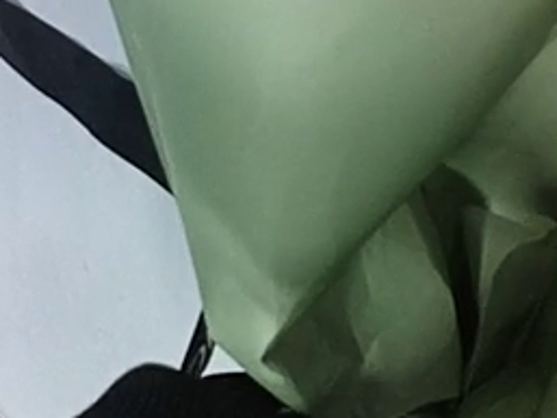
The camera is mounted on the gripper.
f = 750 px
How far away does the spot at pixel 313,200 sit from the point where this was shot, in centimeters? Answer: 7.6 centimeters
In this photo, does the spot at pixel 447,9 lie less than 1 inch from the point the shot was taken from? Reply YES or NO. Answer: NO
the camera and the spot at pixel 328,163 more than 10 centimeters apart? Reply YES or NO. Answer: NO
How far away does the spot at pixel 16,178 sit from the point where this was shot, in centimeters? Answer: 28.9 centimeters
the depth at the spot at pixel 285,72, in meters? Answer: 0.066 meters
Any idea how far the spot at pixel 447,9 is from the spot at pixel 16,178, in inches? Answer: 10.2 inches
